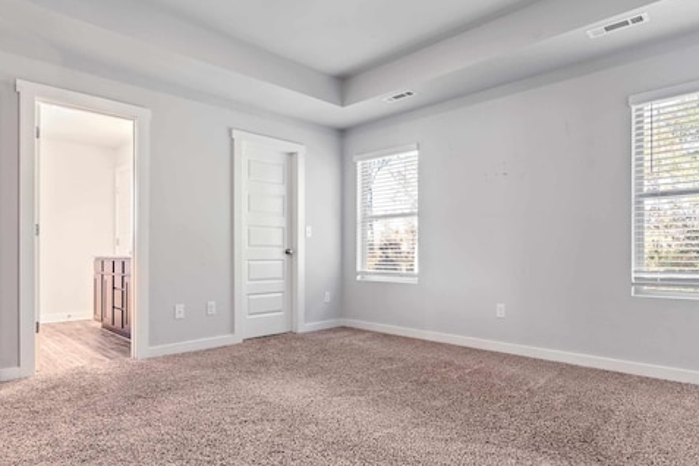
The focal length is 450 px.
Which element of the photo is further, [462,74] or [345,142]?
[345,142]

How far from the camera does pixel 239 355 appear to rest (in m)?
3.97

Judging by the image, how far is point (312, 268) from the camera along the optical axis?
5359mm

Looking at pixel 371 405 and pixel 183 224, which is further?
pixel 183 224

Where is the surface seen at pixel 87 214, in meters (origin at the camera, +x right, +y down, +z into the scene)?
(-3.84, -0.25, 6.55)

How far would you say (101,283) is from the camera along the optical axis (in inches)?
225

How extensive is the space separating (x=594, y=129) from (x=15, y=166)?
438 centimetres

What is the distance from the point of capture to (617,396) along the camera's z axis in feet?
9.36

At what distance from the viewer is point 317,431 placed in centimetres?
224

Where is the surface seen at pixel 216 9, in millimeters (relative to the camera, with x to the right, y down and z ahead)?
(-973, -1615, 3372)

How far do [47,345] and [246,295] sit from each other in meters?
2.08

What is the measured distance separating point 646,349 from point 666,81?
6.44 feet

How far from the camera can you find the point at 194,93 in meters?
4.28

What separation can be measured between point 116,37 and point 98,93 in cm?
64

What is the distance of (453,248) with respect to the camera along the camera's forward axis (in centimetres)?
456

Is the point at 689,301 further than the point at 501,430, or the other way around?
the point at 689,301

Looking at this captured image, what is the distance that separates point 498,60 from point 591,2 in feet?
2.40

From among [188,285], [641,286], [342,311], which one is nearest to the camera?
[641,286]

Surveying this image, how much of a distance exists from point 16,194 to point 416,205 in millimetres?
3556

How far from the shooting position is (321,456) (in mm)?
1947

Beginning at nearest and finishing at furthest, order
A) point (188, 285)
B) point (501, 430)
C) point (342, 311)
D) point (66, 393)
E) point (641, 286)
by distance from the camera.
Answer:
1. point (501, 430)
2. point (66, 393)
3. point (641, 286)
4. point (188, 285)
5. point (342, 311)

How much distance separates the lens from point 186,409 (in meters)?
2.55

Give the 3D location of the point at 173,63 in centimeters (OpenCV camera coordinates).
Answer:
(-141, -135, 368)
